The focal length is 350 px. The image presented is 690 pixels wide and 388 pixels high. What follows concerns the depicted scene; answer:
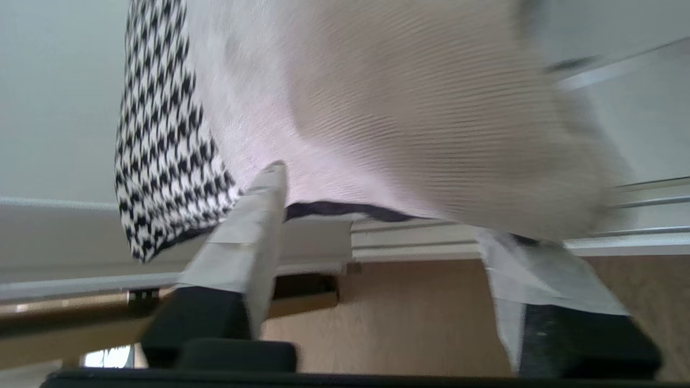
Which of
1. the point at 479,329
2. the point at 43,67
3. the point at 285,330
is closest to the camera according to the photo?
the point at 43,67

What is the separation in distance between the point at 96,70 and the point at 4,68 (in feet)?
0.325

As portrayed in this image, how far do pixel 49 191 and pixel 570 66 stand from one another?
795 mm

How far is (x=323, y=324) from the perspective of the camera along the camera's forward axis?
0.979 metres

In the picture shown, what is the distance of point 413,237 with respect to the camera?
74.6 cm

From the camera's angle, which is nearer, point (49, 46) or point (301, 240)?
point (49, 46)

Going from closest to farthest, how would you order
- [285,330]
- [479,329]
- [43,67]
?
[43,67] → [479,329] → [285,330]

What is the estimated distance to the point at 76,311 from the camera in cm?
59.7

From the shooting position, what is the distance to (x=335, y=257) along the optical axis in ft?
2.803

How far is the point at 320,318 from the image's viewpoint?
0.990 meters

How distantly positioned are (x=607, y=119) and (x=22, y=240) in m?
0.835

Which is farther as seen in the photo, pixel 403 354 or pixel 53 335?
pixel 403 354

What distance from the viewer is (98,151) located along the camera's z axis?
0.502 meters

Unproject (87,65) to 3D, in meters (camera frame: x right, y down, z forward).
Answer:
(-0.382, -0.189, 0.503)

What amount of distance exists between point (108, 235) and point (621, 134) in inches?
30.55

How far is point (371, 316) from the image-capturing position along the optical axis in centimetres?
85.6

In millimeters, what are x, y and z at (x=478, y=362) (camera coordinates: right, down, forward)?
(255, 326, 667)

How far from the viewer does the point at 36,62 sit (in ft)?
1.515

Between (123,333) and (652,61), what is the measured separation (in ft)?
3.111

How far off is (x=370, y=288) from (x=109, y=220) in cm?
58.0

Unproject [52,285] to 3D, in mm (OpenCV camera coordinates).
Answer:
(-391, 122, 454)

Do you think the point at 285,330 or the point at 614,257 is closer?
the point at 614,257

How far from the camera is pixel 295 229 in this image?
772 millimetres
